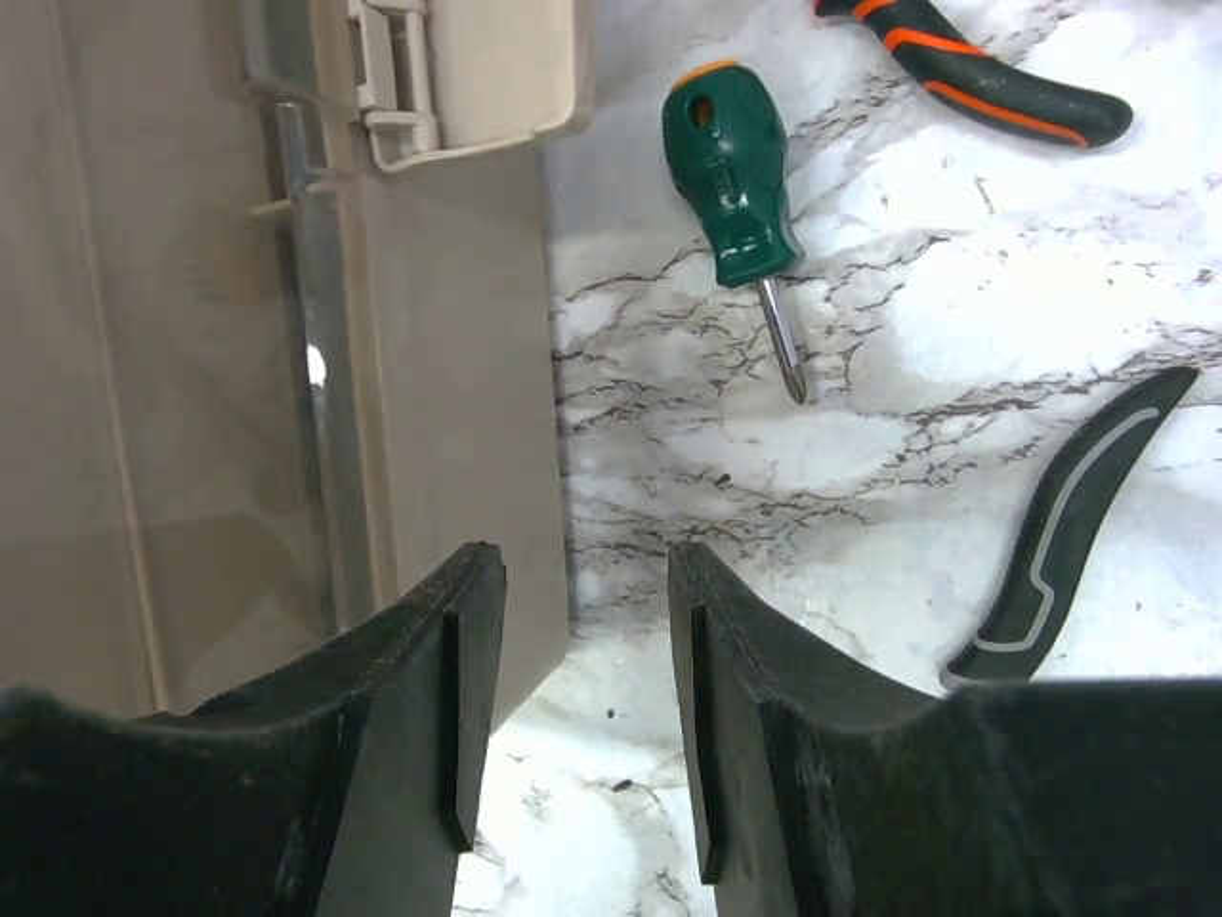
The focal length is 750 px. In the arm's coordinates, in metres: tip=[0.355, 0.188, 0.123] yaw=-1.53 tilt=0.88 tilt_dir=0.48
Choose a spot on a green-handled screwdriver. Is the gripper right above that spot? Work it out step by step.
Green-handled screwdriver: at (722, 132)
Going straight down, the gripper lands at: (748, 493)
Error right in the picture ~ 0.002 m
Error up in the picture ~ 0.104 m
Picture right, in the arm's axes = (cos(yaw), sin(yaw)) = (cos(-1.53), sin(-1.53)) = (0.041, -0.999)
Picture up, in the arm's axes = (-sin(yaw), cos(yaw)) = (0.999, 0.041)
Move = error right * picture right + error up * picture up = 0.002 * (0.041, -0.999) + 0.104 * (0.999, 0.041) = (0.104, 0.002) m
Goal = tip + move = (0.355, 0.188) + (0.104, 0.002) = (0.459, 0.190) m
Length of the move = sqrt(0.104**2 + 0.002**2) = 0.104 m
Lined up (within 0.02 m)? 0.104 >= 0.02, so no
